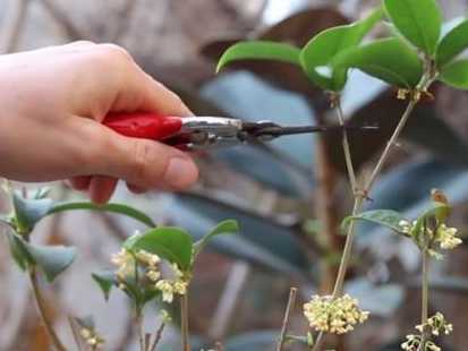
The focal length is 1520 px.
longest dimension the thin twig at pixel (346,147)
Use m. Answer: 0.052 m
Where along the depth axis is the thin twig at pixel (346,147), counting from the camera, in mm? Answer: 813 mm
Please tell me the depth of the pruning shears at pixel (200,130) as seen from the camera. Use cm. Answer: 81.1 cm
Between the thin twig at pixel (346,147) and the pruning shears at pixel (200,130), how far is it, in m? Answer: 0.079 m
